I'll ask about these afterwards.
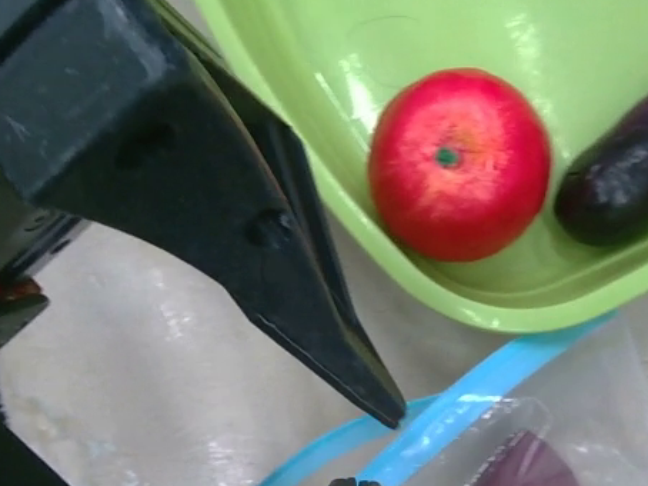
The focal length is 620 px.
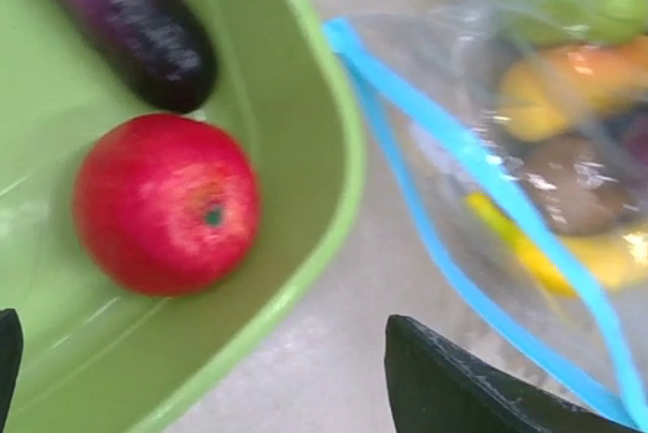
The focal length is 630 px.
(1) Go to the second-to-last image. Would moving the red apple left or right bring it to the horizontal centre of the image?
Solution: left
